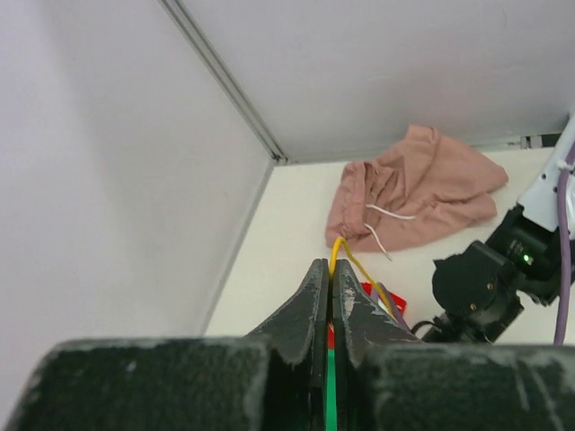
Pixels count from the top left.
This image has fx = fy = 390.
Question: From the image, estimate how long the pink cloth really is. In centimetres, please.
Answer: 35.2 centimeters

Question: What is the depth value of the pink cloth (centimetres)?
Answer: 81.1 centimeters

